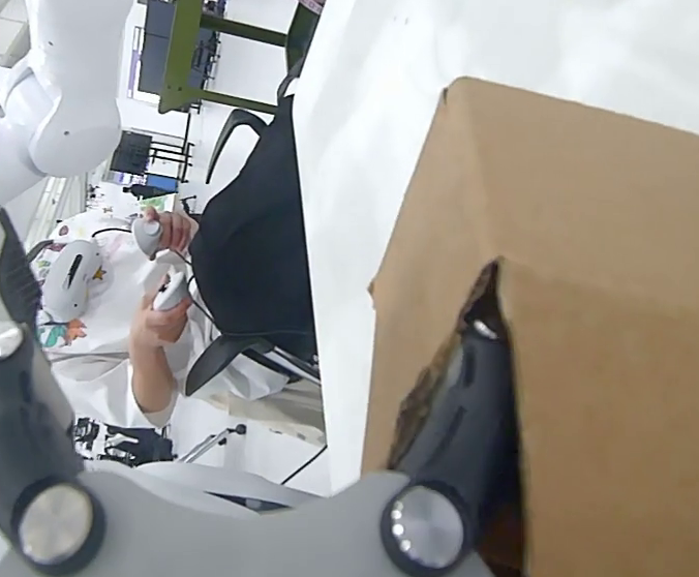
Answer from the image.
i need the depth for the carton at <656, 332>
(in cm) ~8.2 cm
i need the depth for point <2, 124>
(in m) ~0.423 m
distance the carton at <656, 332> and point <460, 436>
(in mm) ~34 mm
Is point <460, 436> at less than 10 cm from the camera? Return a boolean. true
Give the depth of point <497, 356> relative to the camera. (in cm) ~8.3 cm
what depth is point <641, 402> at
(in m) ~0.082 m
